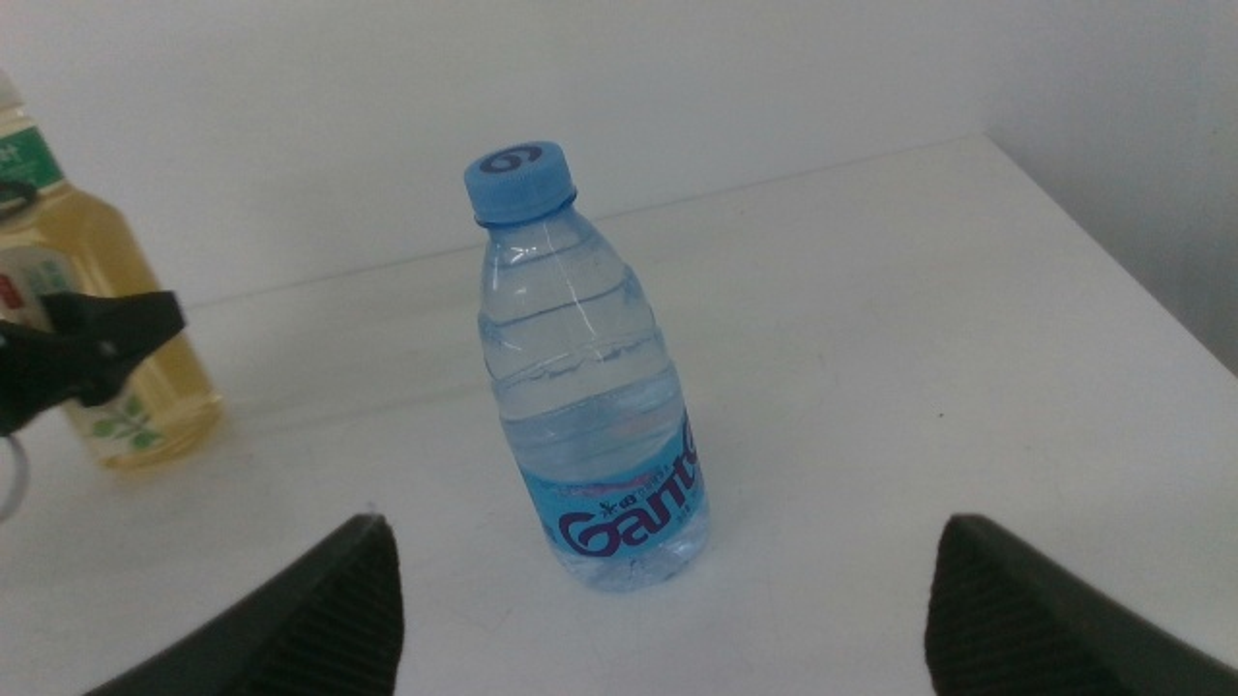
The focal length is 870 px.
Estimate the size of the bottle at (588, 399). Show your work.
Actual size ≈ 16.3 cm
Edges: (505, 149), (650, 583)
Size in the image = √((650 − 505)² + (583 − 149)²) = 458 px
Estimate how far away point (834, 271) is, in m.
0.499
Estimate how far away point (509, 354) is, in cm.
28.1
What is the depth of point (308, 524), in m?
0.406
